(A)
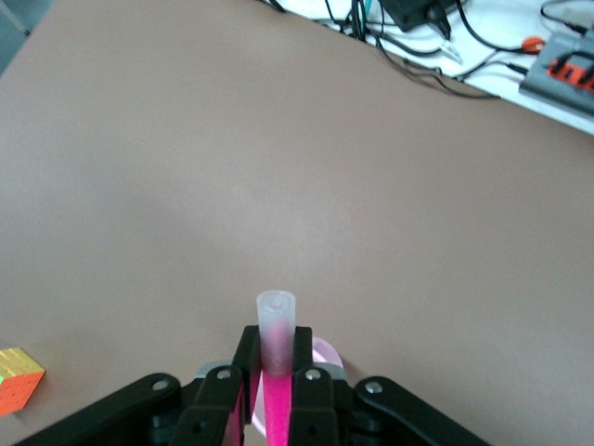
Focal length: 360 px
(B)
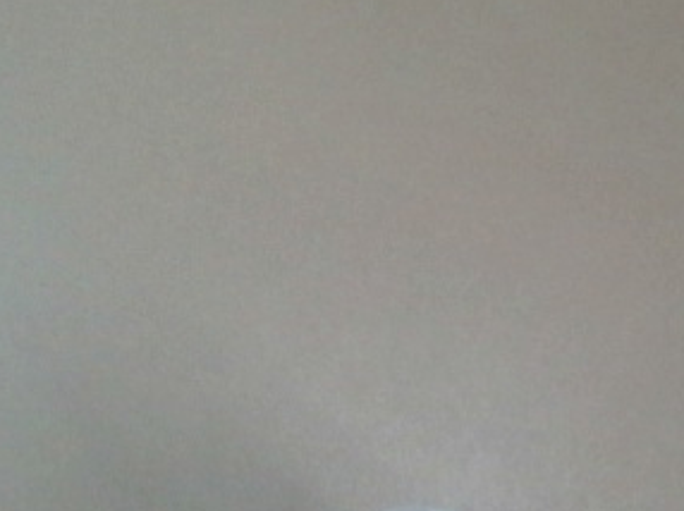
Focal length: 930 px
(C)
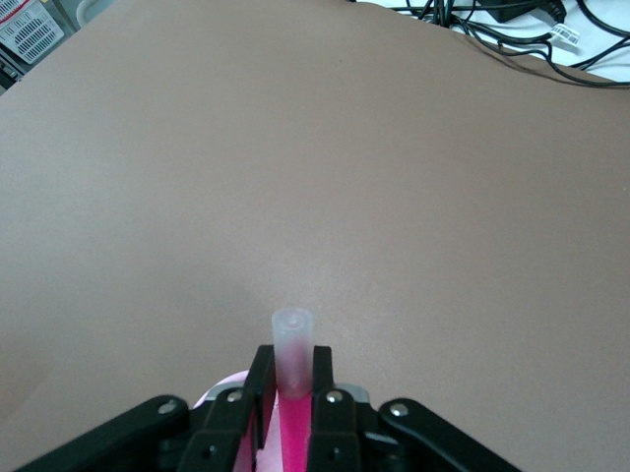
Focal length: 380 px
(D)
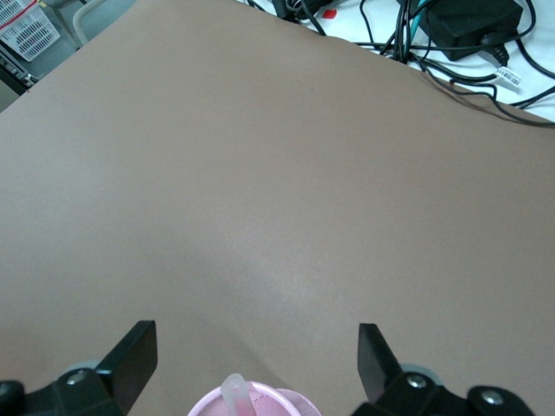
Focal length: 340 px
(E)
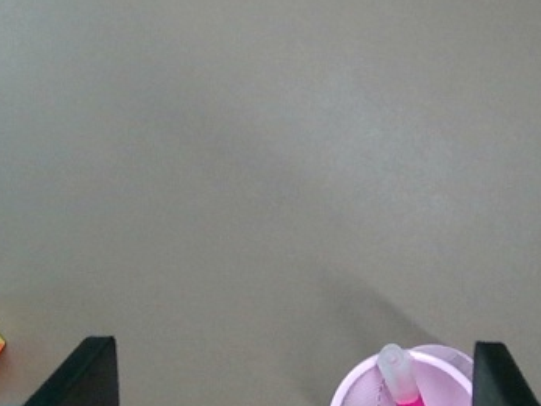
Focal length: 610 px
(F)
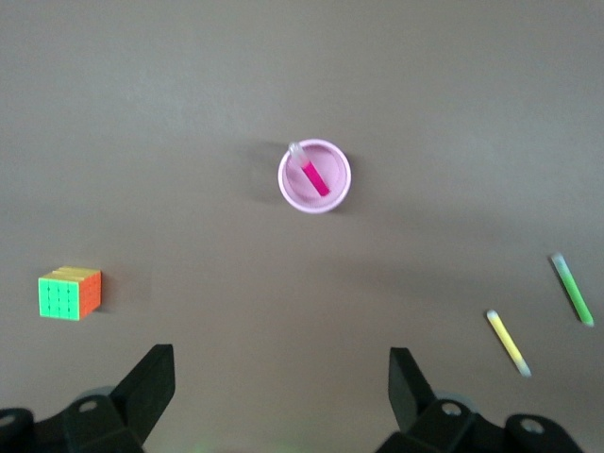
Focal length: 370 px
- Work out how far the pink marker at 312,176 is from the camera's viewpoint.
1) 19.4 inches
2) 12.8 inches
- 1
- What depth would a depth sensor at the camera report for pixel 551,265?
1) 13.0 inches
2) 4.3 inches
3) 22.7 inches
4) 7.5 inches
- 3
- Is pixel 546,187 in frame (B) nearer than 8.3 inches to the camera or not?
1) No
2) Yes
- 1
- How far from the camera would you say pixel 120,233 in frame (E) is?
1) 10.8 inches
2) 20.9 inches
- 2
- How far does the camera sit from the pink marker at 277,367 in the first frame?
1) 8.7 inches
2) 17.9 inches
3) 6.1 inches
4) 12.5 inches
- 3
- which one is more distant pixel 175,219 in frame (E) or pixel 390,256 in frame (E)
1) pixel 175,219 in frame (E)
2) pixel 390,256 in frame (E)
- 1
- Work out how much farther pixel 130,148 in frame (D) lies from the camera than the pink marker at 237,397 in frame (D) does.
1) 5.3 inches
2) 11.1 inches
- 2
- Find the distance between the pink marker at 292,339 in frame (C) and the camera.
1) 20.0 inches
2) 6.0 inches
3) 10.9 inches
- 2
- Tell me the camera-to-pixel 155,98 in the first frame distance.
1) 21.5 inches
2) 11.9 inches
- 1
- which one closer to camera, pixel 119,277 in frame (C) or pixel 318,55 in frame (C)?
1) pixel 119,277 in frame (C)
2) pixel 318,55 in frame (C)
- 1
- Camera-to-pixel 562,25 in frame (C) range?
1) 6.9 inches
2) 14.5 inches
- 2
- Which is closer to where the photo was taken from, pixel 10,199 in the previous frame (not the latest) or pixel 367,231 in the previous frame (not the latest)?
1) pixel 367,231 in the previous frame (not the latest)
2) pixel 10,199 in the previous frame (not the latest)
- 1
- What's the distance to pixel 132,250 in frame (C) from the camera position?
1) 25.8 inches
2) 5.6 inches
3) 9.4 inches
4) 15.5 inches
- 4
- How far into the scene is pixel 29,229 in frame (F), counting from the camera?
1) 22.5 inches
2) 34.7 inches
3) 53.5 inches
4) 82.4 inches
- 1
